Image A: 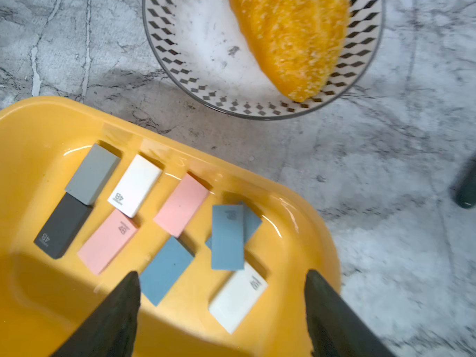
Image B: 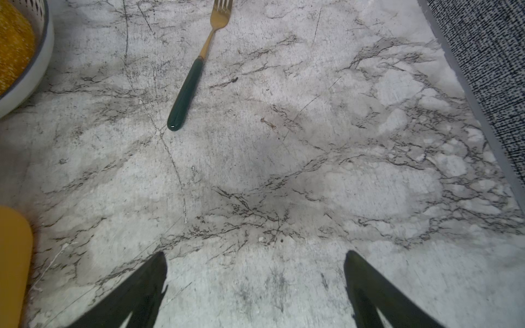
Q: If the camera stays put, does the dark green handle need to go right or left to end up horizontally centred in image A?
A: left
